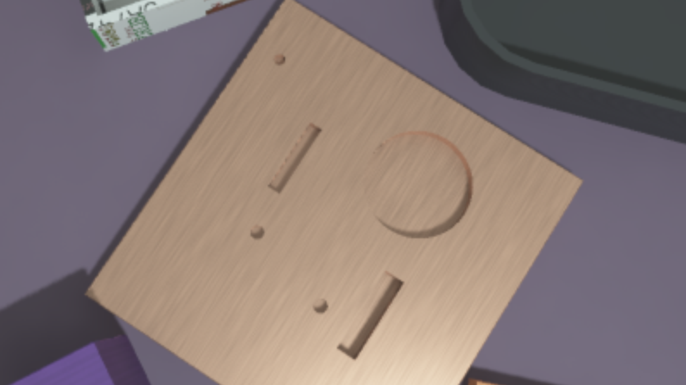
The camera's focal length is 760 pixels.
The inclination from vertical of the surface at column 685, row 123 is 0°.
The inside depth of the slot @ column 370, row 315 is 0.9 cm.
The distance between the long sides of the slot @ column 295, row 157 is 0.6 cm.
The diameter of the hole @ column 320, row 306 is 0.6 cm.
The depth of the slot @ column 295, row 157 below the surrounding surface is 0.6 cm.
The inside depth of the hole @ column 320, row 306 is 0.6 cm.
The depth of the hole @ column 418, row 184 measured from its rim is 0.7 cm.
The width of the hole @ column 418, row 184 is 4.7 cm.
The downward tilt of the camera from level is 81°.
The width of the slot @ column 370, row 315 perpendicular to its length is 0.9 cm.
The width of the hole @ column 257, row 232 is 0.6 cm.
